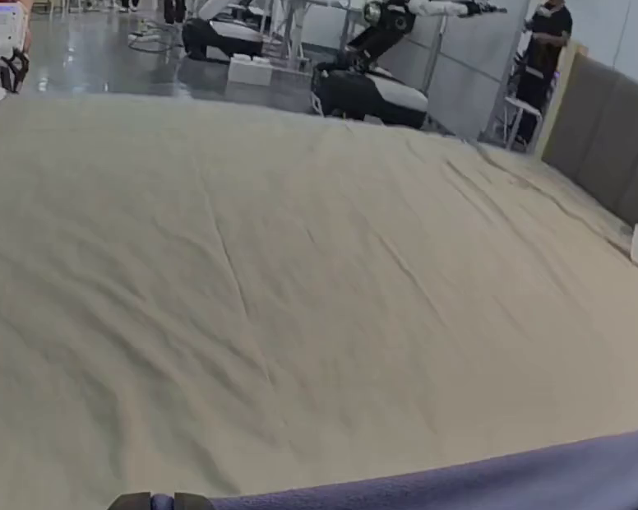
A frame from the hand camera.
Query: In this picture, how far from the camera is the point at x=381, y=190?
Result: 75.4 centimetres
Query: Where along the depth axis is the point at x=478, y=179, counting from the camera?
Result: 97.6 centimetres
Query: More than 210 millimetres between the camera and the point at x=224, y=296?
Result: yes
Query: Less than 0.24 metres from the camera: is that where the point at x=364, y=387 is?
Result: no
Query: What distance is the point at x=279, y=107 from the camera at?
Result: 296.2 centimetres
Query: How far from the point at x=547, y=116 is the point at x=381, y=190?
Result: 92.3 centimetres
